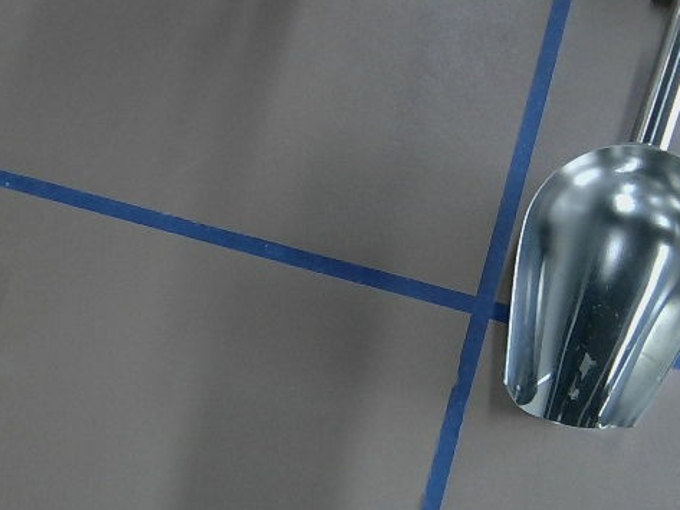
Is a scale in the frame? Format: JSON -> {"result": false}
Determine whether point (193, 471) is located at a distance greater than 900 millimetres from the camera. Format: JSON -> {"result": false}
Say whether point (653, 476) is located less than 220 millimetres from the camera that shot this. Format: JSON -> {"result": false}
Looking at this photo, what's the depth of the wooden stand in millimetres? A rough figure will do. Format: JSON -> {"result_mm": null}
